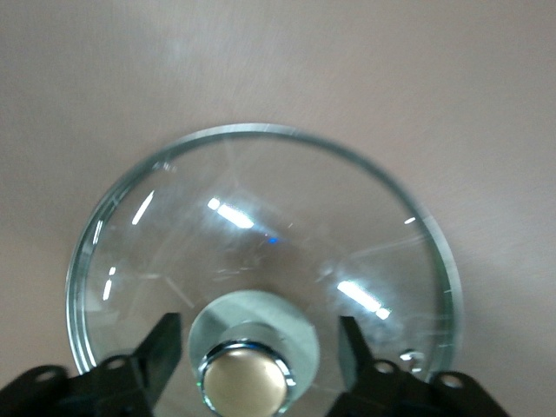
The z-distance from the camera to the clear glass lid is 21 centimetres.
